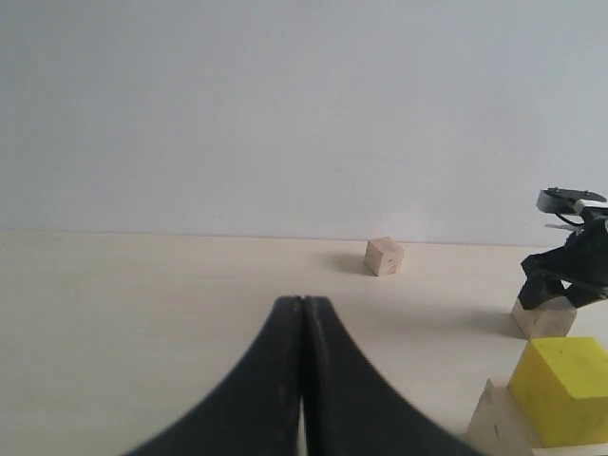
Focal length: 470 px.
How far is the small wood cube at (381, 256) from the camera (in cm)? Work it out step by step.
Real span ~ 6.0 cm
Edges: (364, 260), (403, 252)
Span in pixels = sqrt((403 - 364)**2 + (260 - 252)**2) = 40 px
Depth = focal length * real span / span in pixels = 470 * 6.0 / 40 = 70.5 cm
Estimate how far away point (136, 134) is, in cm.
64.1
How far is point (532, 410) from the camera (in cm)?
38.3
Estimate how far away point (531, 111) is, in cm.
68.2
